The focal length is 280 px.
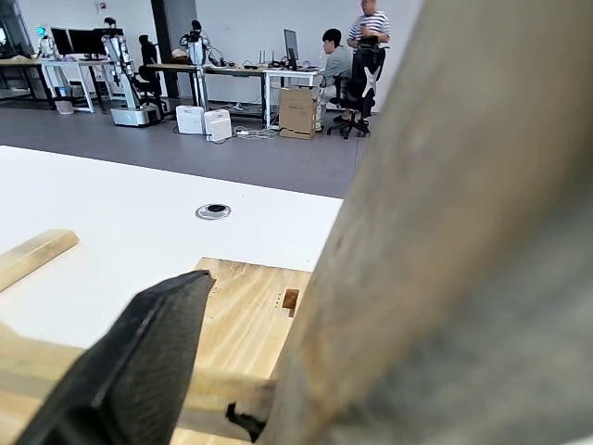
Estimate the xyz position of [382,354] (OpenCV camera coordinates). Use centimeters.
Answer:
(1.8, 2.2, 5.6)

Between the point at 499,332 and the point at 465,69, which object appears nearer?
the point at 499,332

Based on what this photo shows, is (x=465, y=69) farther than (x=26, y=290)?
No

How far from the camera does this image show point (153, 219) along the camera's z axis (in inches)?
15.77

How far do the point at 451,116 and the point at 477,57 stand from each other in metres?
0.01

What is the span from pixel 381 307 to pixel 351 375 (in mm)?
17

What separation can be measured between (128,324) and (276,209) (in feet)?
1.23

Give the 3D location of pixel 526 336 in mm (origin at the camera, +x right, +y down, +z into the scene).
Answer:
(34, 13, 40)

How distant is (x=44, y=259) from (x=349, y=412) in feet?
1.29

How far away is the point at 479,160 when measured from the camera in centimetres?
6.3

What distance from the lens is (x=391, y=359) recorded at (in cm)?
5.4

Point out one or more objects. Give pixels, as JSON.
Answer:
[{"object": "leg", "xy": [446, 232]}]

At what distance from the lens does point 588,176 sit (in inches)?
1.87

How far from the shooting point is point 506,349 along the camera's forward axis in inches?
1.67

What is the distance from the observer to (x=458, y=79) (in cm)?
6.9

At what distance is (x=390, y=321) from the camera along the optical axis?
0.06 metres

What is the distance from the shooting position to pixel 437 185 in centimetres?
7.0
